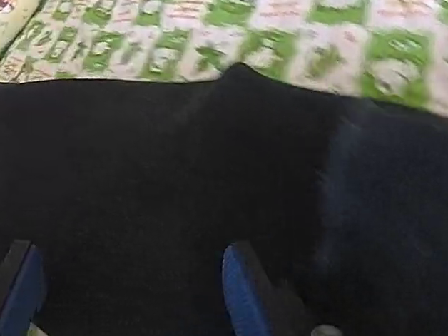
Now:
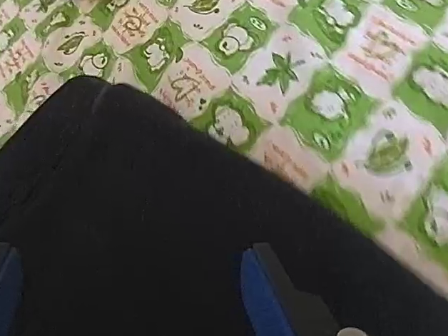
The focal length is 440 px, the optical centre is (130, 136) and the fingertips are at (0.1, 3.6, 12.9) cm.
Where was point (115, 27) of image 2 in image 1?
[0, 75]
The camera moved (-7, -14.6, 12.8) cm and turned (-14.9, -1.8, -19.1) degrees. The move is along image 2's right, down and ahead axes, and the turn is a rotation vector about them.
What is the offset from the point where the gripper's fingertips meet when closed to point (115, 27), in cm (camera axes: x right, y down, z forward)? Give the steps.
In image 1: (0, 75)
Lens distortion: small
Without the rotation = (0, 75) rotated by (14.9, 1.8, 19.1) degrees = (53, -87)
Parallax in y = -87 − 27 = -114 px
Pixels from centre = -87 − 136 = -223 px
Depth = (focal length × move down − pixels from centre × move ahead) ÷ parallax = (440 × (-14.6) − (-223) × 12.8) ÷ (-114) = (-6424 − (-2854.4)) ÷ (-114) = -3569.6 ÷ (-114) = 31.3 cm
Right of the camera = (x − centre x) × depth ÷ focal length = (115 − 130) × 31.3 ÷ 440 = -1.1 cm
Down from the camera = (y − centre y) × depth ÷ focal length = (27 − 136) × 31.3 ÷ 440 = -7.8 cm
Offset = (right, down, depth) − fingertips = (-1.1, -7.8, 31.3) − (0.1, 3.6, 12.9) = (-1.2, -11.4, 18.4) cm
Is that point where the fingertips would close? no
